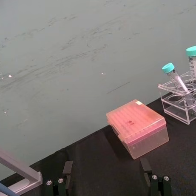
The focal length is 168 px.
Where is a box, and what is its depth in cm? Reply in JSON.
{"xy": [138, 134], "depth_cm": 30.0}
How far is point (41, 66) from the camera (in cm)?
62.7
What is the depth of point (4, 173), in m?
0.717
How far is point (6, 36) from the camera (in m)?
0.566
